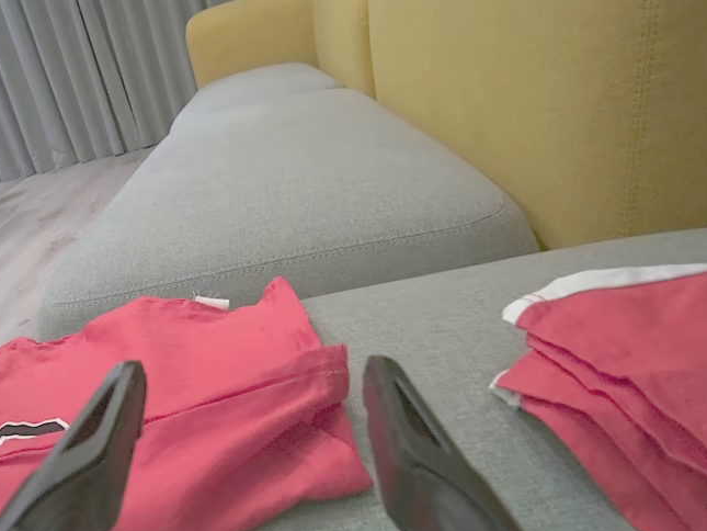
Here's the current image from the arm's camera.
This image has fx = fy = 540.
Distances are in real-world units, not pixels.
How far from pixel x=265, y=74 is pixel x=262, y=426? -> Roughly 2287 millimeters in a straight line.
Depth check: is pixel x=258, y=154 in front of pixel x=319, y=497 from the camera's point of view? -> no
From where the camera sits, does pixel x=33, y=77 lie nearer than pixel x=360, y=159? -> no
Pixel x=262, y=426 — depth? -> 203 millimeters from the camera.
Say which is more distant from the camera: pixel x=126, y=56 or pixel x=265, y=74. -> Probably pixel x=126, y=56.
